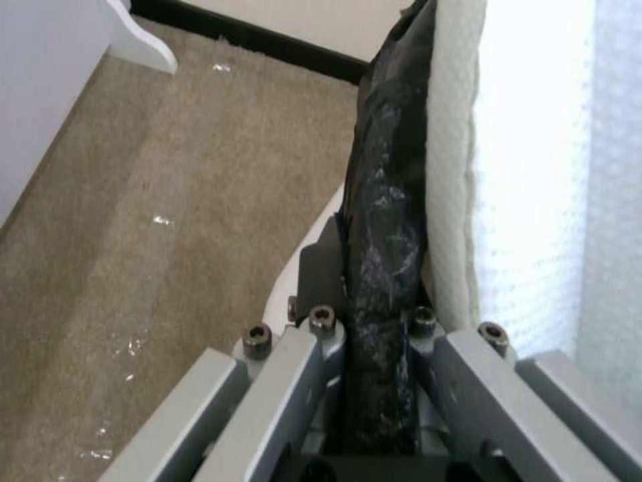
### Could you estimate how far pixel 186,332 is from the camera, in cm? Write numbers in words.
Fifty-one centimetres

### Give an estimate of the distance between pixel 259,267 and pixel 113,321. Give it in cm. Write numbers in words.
Twenty-three centimetres

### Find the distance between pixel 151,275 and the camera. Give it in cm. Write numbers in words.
Fifty-three centimetres

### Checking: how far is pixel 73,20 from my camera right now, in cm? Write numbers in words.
Fifty-eight centimetres

